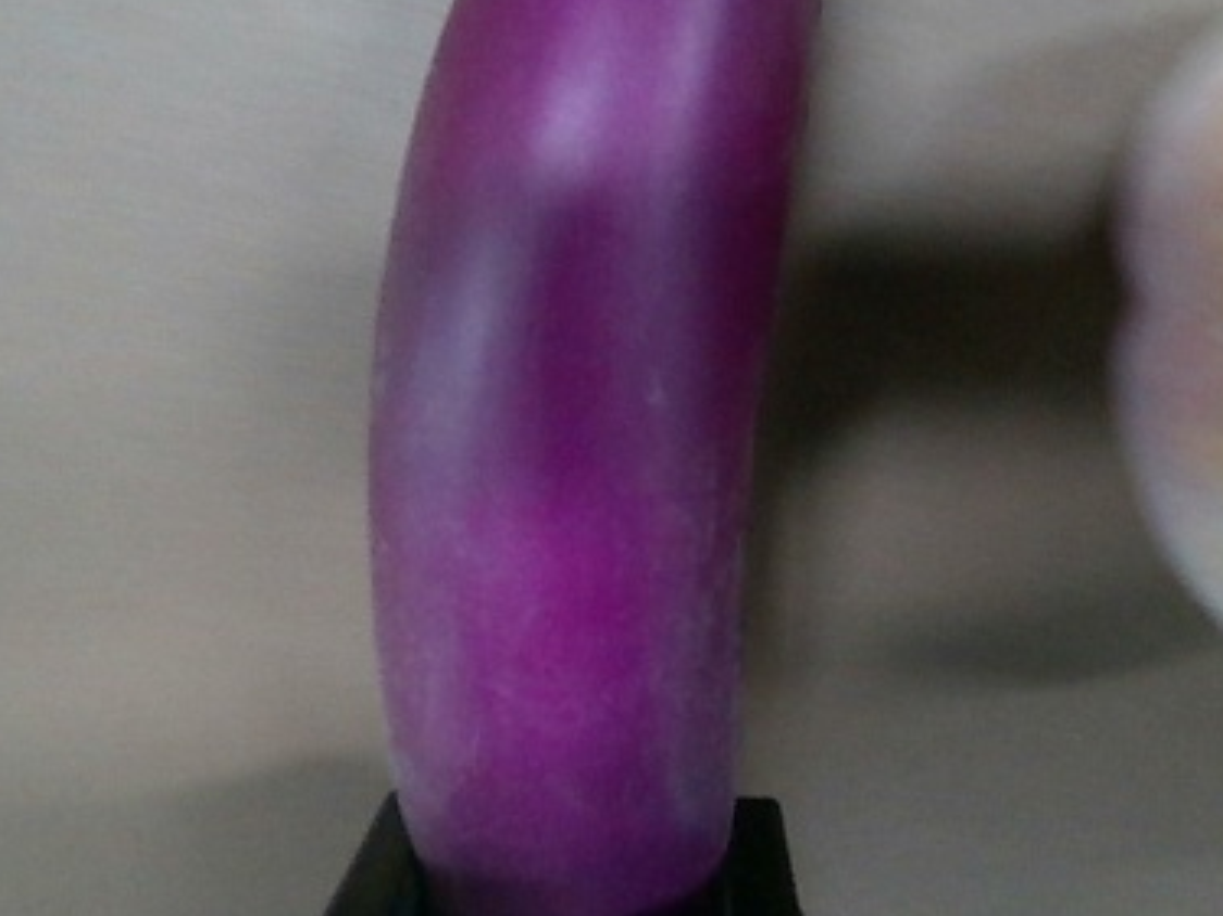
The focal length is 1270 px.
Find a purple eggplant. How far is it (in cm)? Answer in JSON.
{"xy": [588, 236], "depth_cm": 10.7}
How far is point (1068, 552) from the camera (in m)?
0.160
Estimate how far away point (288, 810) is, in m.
0.183
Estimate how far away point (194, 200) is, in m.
0.163
